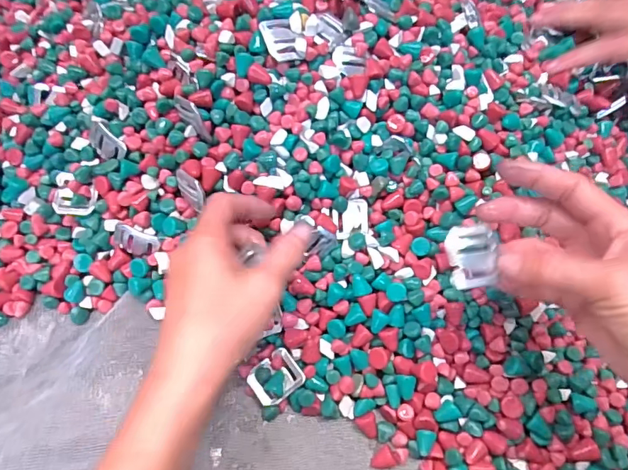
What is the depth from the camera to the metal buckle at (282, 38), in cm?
34.8
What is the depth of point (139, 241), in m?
0.34
